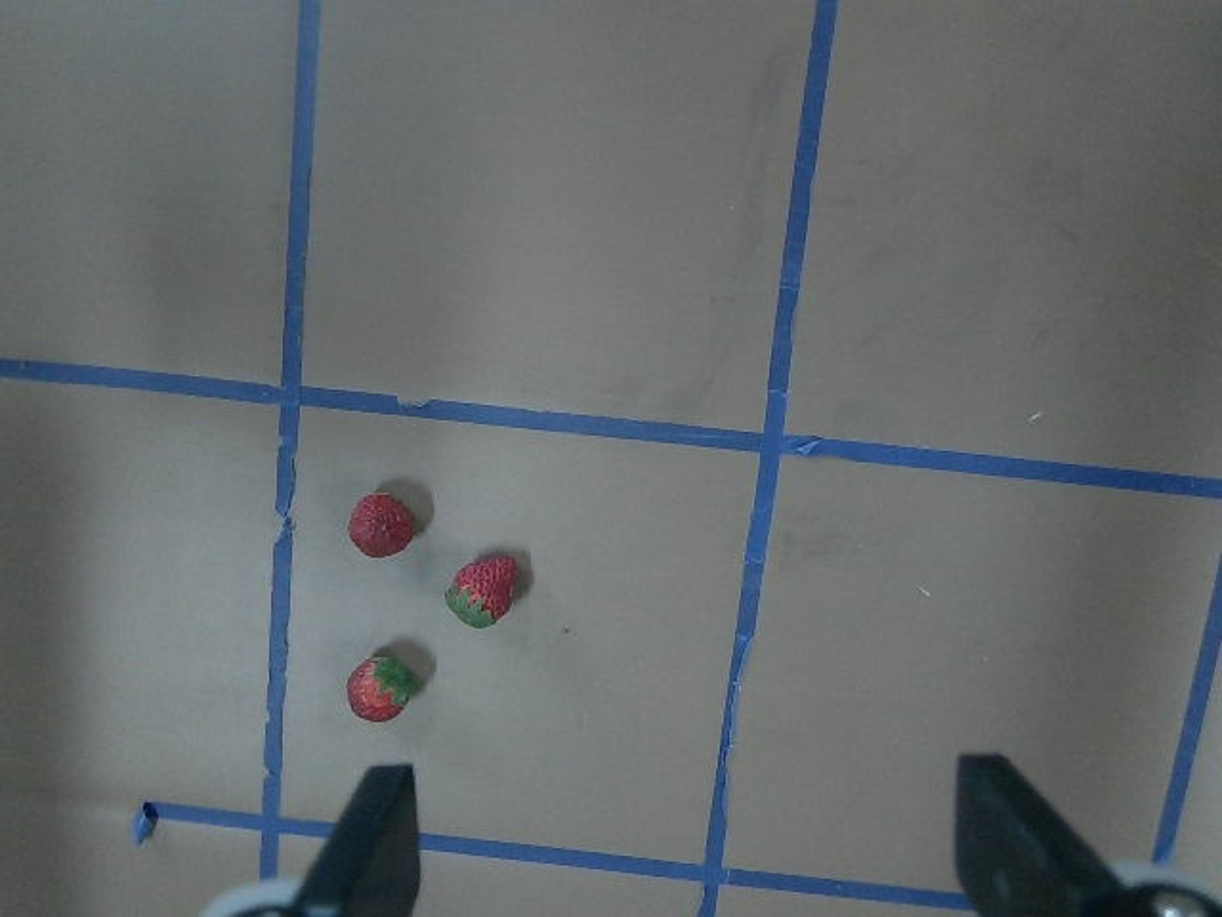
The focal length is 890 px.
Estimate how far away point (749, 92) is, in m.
0.41
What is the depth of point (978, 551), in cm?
44.4
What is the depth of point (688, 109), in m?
0.42
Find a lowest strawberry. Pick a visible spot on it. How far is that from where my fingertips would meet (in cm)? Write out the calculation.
Where the fingertips would meet: at (681, 781), depth ≈ 16.0 cm
Lowest strawberry: at (384, 684), depth ≈ 44.1 cm
Ahead = object depth - fingertip depth = 44.1 - 16.0 = 28.1 cm
Right of the fingertips ≈ -12.6 cm
Down from the fingertips ≈ 5.3 cm
Distance = √(ahead² + right² + down²) = √(28.1² + (-12.6)² + 5.3²) = 31.2 cm
